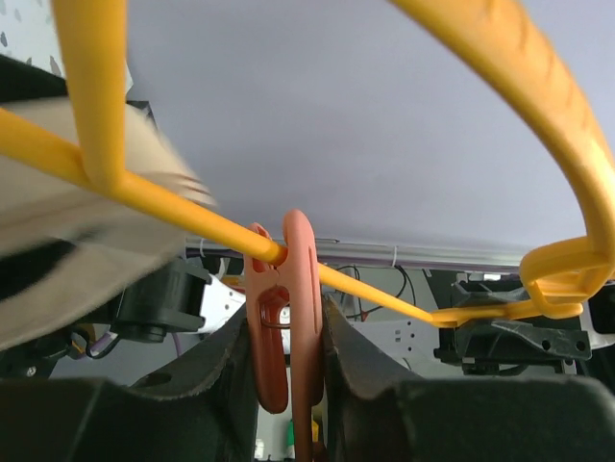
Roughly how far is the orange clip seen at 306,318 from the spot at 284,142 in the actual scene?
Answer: The distance is about 20.4 inches.
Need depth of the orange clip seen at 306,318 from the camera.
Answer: About 4.2 inches.
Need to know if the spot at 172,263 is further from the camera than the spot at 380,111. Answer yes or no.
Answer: no
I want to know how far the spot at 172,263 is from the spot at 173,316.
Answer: Best guess: 2.0 inches.
